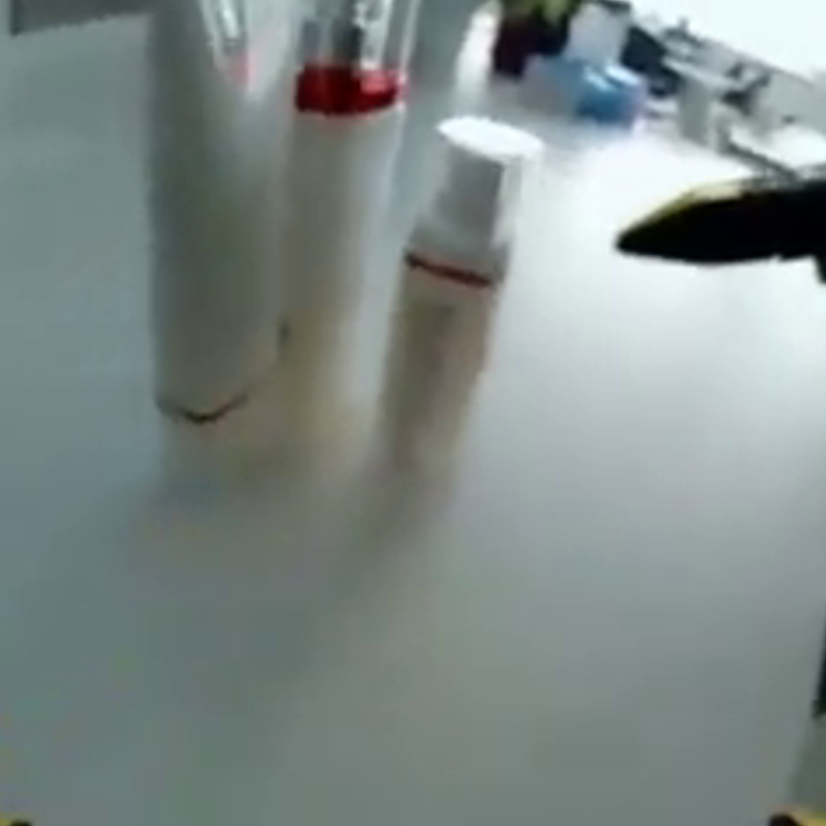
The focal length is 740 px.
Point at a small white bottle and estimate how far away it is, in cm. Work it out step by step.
Pixel: (456, 253)
Edges: (401, 277), (495, 303)
Apparent span = √((495 - 401)² + (303 - 277)²) = 98 px
True span ≈ 2.9 cm
Depth = focal length × true span / apparent span = 740 × 2.9 / 98 = 21.9 cm
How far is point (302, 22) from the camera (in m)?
0.183
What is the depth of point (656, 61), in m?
0.963
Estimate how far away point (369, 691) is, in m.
0.199
